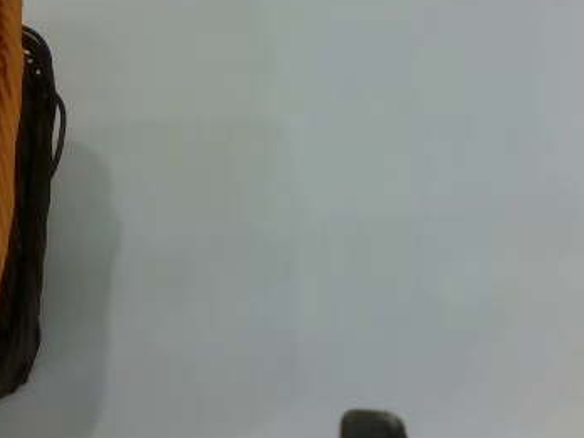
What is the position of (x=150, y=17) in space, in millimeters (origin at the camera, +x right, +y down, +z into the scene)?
(-89, -127, 641)

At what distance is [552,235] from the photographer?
0.543 meters

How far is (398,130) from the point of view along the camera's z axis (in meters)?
0.584

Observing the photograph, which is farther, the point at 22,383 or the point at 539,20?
the point at 539,20

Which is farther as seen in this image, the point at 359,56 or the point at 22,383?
the point at 359,56

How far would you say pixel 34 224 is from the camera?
1.471 feet

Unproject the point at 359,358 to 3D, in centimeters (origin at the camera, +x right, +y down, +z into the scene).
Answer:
(3.4, 7.0, 51.2)

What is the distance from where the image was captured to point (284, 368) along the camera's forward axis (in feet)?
1.676

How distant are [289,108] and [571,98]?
0.530ft

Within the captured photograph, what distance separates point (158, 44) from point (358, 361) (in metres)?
0.243

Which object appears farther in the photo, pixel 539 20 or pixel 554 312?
pixel 539 20

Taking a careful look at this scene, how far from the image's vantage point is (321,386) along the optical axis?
0.505m

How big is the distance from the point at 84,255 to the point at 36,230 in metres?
0.104

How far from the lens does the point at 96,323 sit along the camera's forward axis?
1.735 ft

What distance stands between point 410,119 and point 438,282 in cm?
10.6

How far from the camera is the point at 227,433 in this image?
494mm

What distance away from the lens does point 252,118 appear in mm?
594

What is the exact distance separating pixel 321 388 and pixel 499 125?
0.188 m

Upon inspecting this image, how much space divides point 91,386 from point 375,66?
0.252 meters

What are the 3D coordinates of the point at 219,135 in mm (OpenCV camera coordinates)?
(-42, -49, 588)

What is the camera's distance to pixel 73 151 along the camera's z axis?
1.927 ft
